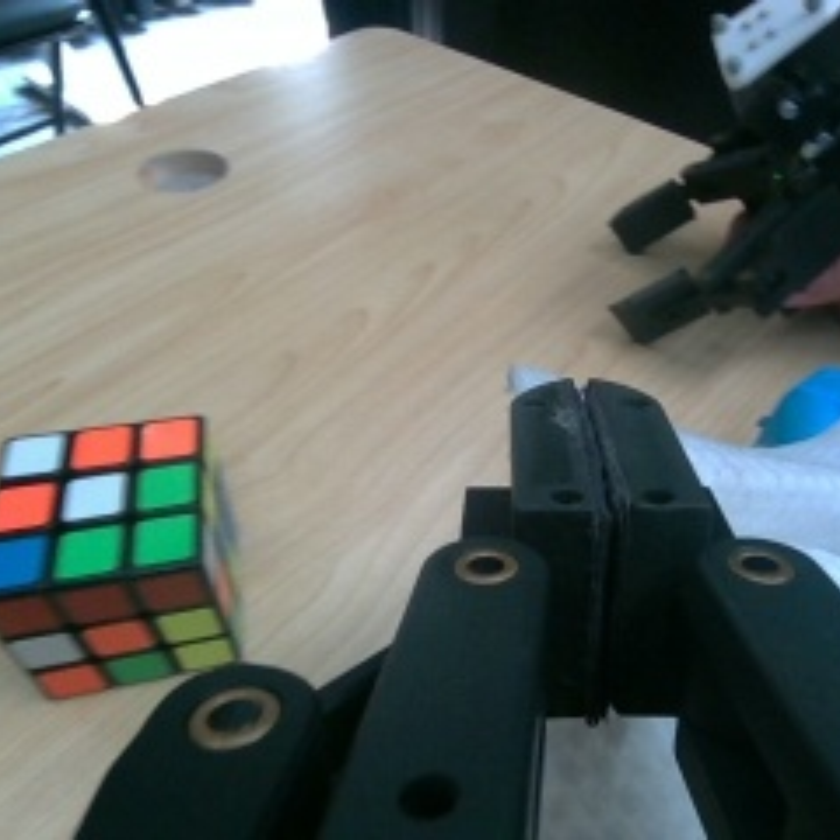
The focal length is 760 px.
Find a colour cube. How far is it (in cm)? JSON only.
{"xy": [103, 589], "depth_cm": 19.3}
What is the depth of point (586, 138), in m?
0.49
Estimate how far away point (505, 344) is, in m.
0.35
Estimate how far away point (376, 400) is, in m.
0.32
